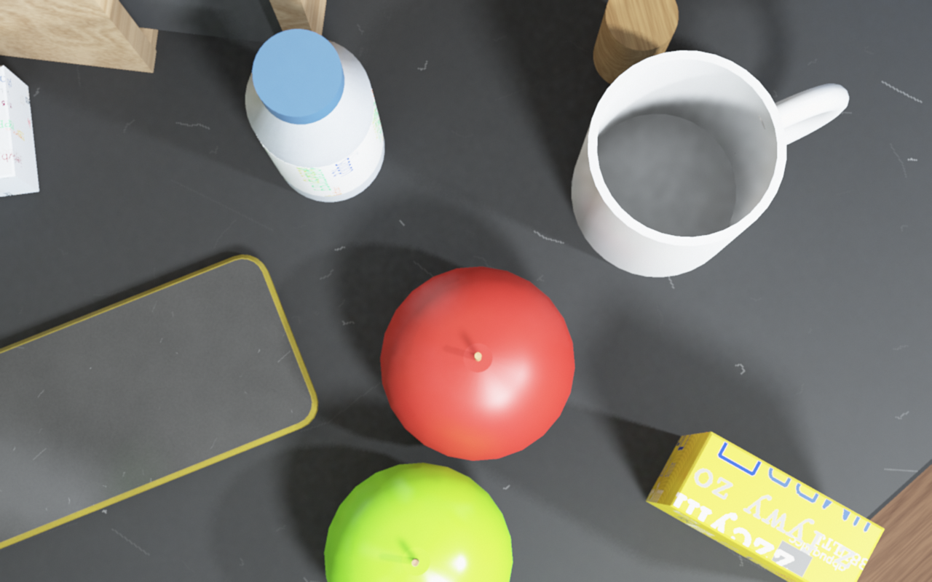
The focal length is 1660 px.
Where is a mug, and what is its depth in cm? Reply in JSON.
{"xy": [686, 159], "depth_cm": 68.2}
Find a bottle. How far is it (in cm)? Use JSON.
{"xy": [315, 115], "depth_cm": 55.8}
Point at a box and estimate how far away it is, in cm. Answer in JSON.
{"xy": [762, 512], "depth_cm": 58.7}
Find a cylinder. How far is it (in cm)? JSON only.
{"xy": [633, 34], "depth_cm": 62.7}
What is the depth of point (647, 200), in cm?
68.0
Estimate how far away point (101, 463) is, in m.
0.67
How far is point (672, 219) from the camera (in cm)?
67.9
